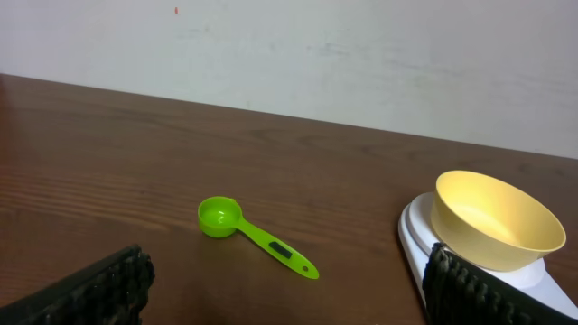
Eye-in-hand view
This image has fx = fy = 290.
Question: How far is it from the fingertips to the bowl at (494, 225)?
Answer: 13.1 inches

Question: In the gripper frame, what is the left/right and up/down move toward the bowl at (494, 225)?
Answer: 9.1 inches right, 5.4 inches down

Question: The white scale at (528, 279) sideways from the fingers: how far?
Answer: 9.2 inches right

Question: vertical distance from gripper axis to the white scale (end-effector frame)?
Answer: 6.1 inches down

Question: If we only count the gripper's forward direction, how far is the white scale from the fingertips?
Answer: 5.3 inches

